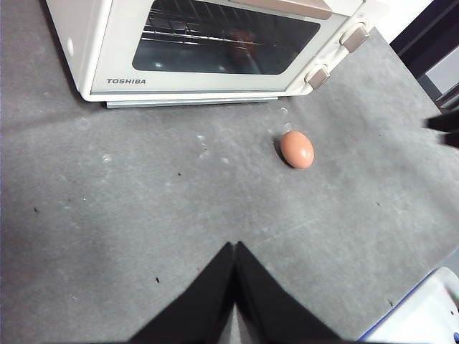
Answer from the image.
if the hand moves 140 mm straight ahead, does it still fall short of the egg @ (297, 148)
Return a boolean.

True

Find the left/right offset of the egg @ (297, 148) relative to the tips of the gripper. Tell me briefly.

Probably 88 mm right.

